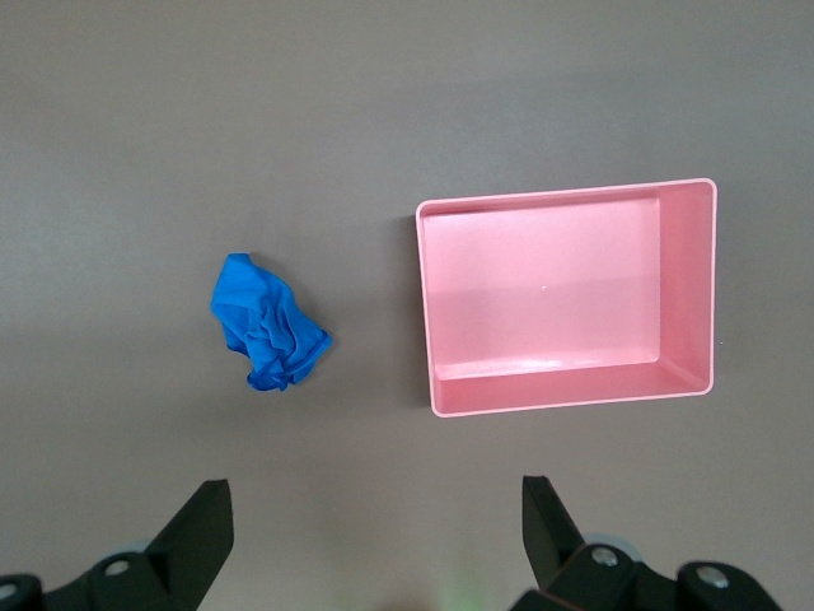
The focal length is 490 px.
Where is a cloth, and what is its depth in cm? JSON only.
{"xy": [256, 308], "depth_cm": 58.5}
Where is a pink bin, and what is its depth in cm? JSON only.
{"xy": [569, 298], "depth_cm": 62.8}
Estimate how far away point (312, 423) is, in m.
0.662
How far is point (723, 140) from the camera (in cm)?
59.9
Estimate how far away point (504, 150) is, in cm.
60.0
